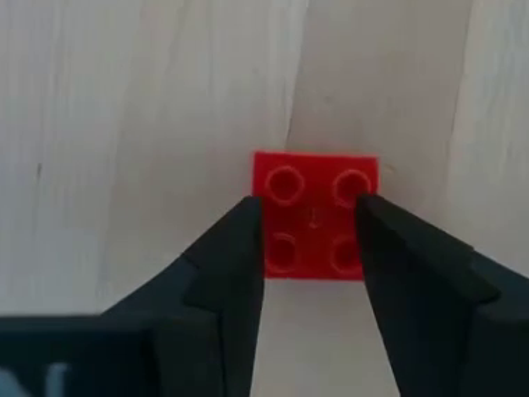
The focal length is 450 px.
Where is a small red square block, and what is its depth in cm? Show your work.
Pixel: (308, 187)
Edges: (312, 277), (316, 155)
Size in pixels = √((316 − 312)² + (277 − 155)²) = 122 px
Actual size ≈ 3.1 cm
Depth = focal length × actual size ÷ size in pixels = 450 × 3.1 ÷ 122 = 11.4 cm
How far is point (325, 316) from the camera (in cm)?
12.9
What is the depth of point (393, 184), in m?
0.129
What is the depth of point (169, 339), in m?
0.037
